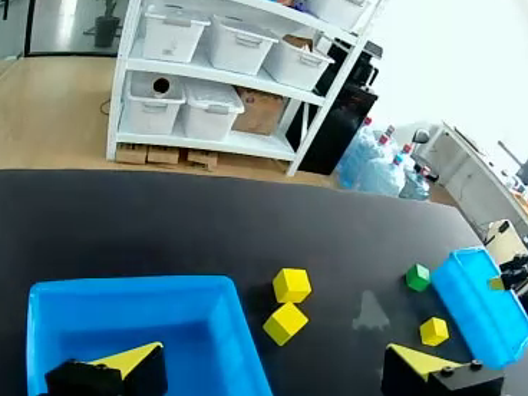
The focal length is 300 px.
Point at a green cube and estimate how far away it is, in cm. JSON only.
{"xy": [418, 276], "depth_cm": 44.5}
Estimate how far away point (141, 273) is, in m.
0.298
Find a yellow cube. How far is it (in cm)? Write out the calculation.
Location: (286, 319)
Opposite edges: (271, 337), (299, 308)
Size in pixels = sqrt((299 - 271)^2 + (337 - 308)^2) = 40 px
Real size ≈ 4.2 cm
Distance = focal length * real size / size in pixels = 300 * 4.2 / 40 = 31.5 cm
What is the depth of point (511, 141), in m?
2.714
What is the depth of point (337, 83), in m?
1.474
